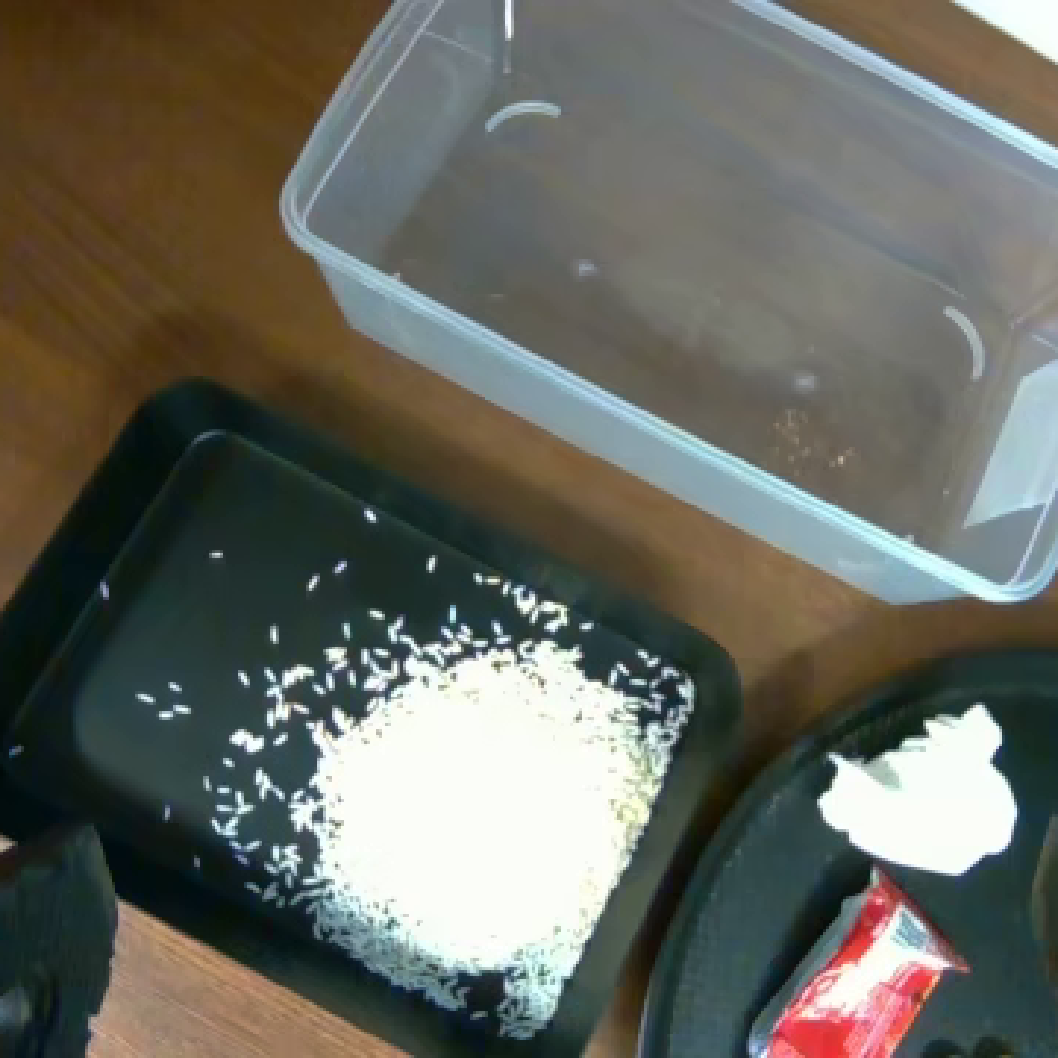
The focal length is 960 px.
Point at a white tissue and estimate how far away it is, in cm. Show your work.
Location: (921, 806)
Edges: (845, 834), (1002, 775)
Apparent size = √((1002 - 845)² + (834 - 775)²) = 168 px
Actual size ≈ 6.6 cm
Distance from the camera = focal length × actual size / apparent size = 960 × 6.6 / 168 = 37.7 cm
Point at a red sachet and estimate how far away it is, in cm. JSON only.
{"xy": [862, 983], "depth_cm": 38.3}
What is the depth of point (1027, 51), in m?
0.518
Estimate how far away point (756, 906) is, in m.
0.400
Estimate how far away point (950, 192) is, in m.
0.425
